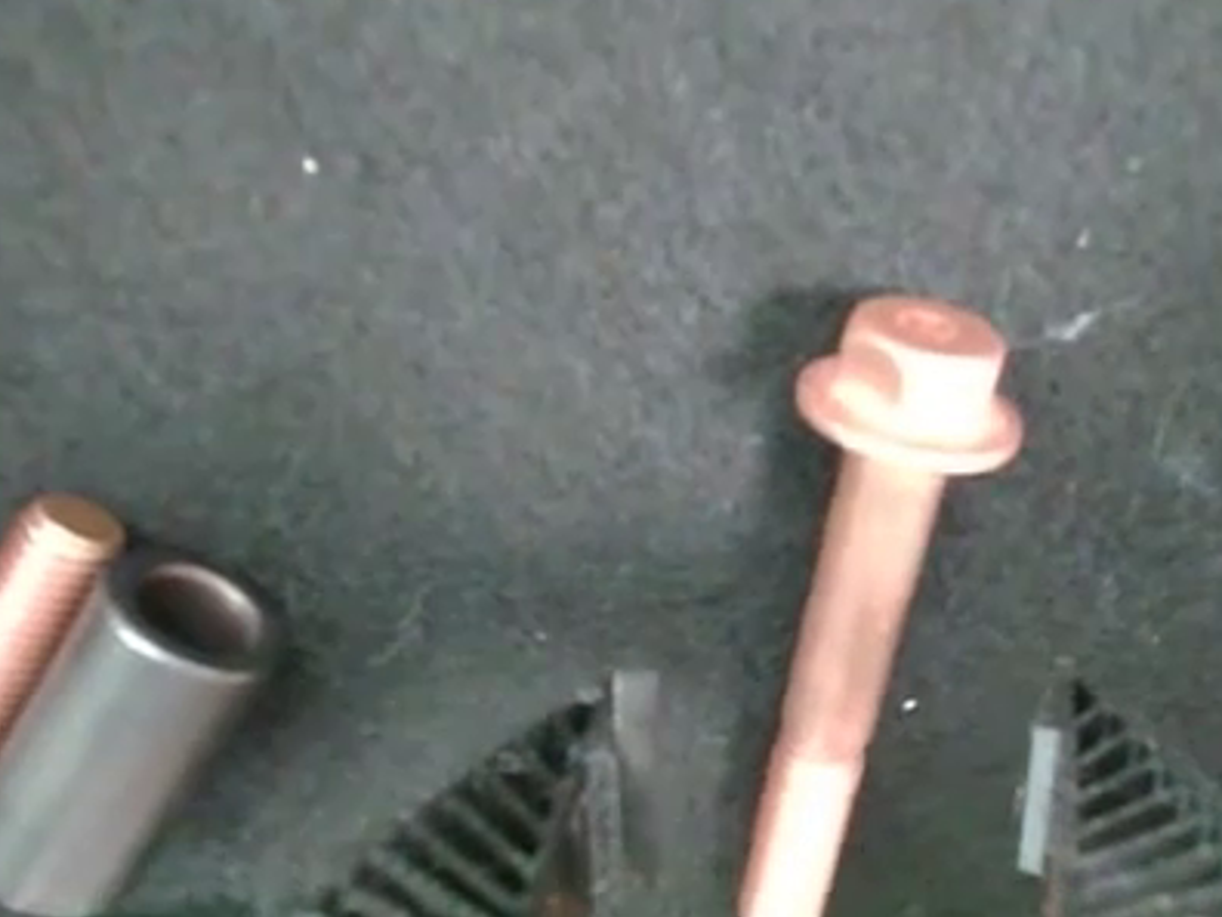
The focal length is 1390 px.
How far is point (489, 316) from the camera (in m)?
0.136
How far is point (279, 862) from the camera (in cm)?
16.1
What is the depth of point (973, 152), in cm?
13.1
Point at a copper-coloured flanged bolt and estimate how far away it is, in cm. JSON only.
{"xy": [871, 582], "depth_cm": 13.8}
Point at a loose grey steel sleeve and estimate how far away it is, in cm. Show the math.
Position in the image: (118, 736)
Opposite edges: (14, 910), (218, 571)
Apparent size = √((218 − 14)² + (910 − 571)²) = 396 px
Physical size ≈ 4.1 cm
Distance = focal length × physical size ÷ apparent size = 1390 × 4.1 ÷ 396 = 14.4 cm
